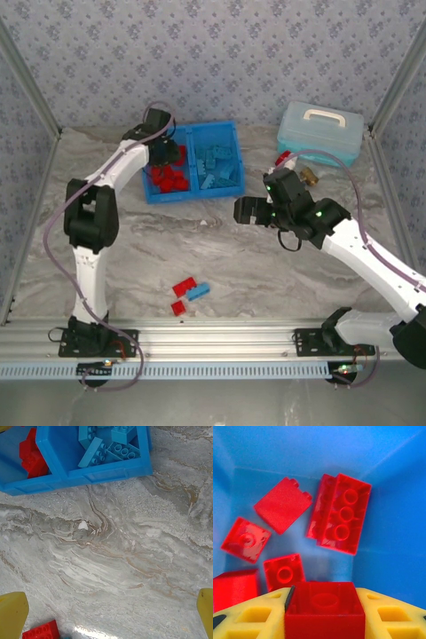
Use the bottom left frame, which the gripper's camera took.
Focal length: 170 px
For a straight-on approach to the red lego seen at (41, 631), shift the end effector 12 centimetres left and 22 centimetres down.
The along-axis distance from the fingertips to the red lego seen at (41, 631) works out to 13 centimetres.
